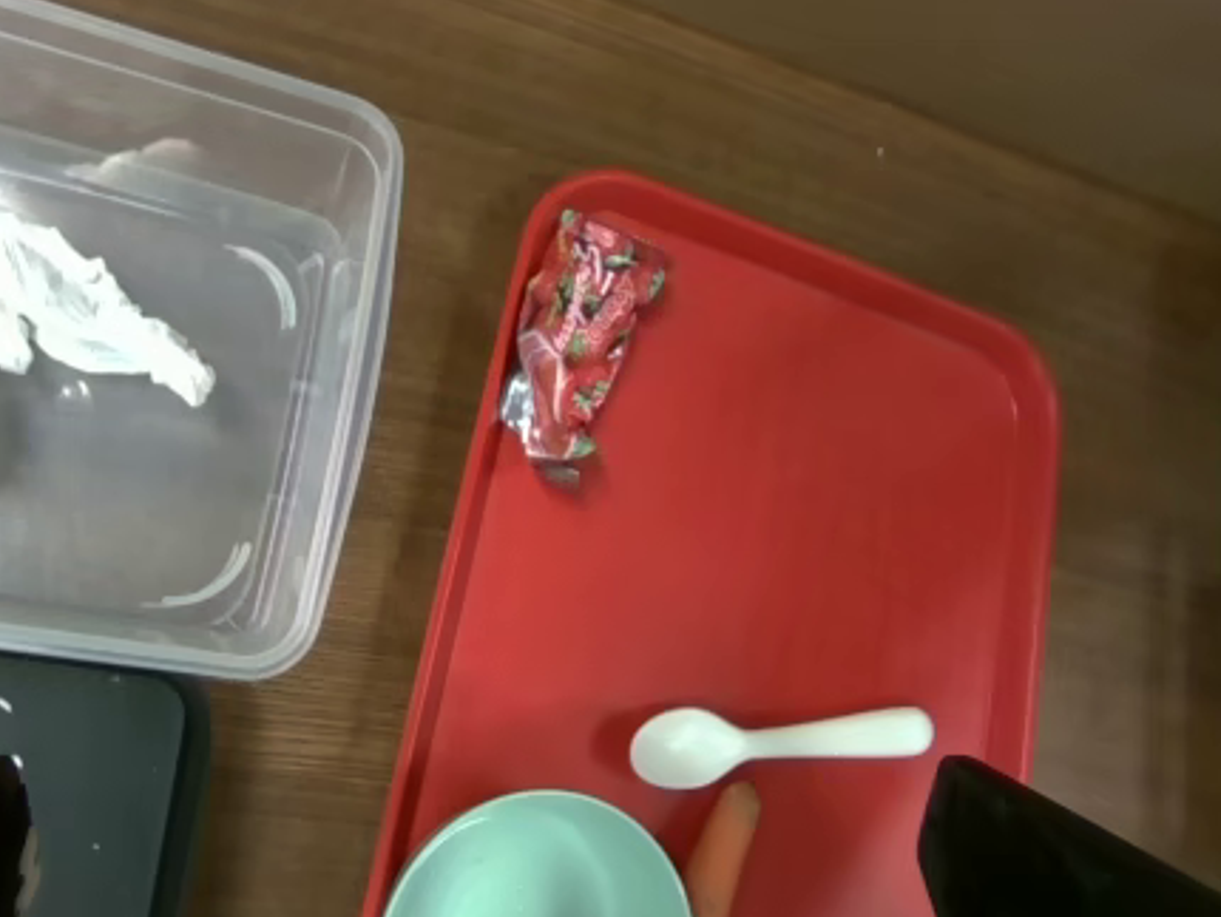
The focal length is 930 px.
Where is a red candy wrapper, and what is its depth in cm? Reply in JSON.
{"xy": [600, 279], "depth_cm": 40.4}
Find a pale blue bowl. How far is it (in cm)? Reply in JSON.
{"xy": [535, 904], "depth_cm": 35.5}
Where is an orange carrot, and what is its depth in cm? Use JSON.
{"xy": [714, 872], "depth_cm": 37.2}
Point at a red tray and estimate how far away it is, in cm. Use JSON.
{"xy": [782, 574], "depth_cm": 42.7}
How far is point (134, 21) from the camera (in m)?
0.382
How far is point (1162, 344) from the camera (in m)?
0.525
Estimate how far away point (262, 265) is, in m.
0.375
